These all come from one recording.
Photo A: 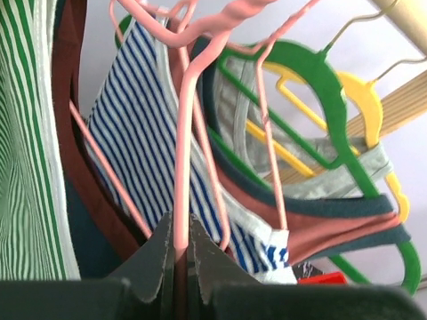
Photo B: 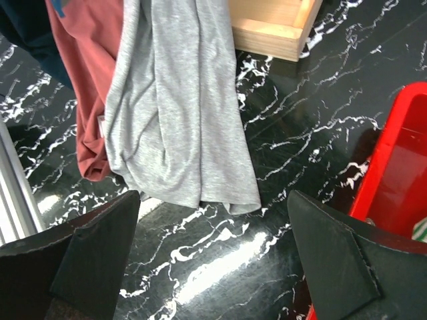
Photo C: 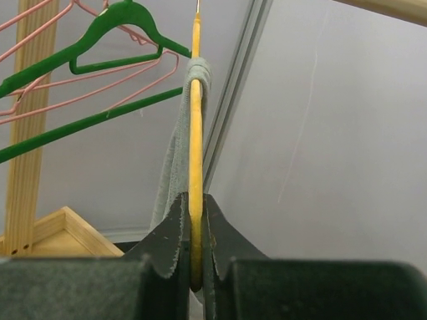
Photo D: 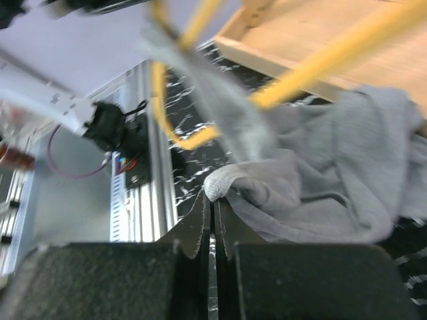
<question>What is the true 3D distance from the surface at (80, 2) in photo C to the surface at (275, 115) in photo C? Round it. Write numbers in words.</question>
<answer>thirty-seven centimetres</answer>
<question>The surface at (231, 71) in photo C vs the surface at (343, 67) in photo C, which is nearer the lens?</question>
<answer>the surface at (343, 67) in photo C</answer>
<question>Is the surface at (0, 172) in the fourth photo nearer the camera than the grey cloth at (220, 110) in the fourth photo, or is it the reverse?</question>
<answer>the grey cloth at (220, 110) in the fourth photo</answer>
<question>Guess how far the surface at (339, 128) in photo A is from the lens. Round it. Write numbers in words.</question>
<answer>thirty-two centimetres</answer>
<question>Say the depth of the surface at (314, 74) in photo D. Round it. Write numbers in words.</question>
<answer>thirteen centimetres</answer>
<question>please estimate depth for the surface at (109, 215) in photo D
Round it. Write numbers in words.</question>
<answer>fifty-nine centimetres</answer>
